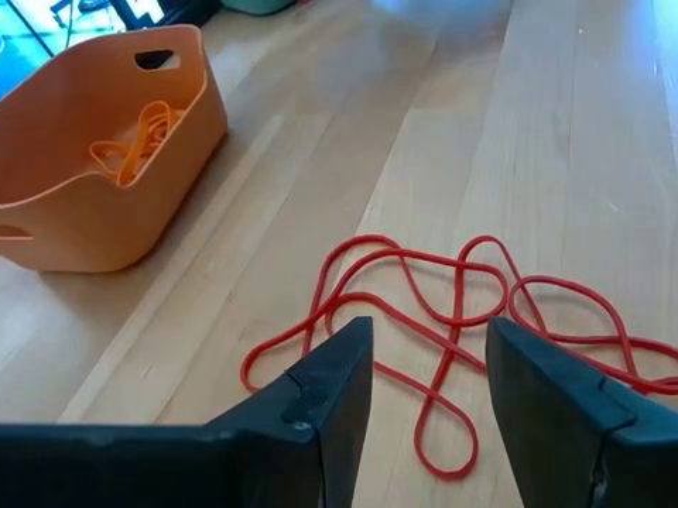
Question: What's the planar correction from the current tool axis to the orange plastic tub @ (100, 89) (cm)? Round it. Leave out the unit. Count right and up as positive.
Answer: [-20, 6]

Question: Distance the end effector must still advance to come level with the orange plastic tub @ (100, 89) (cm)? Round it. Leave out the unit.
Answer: 21

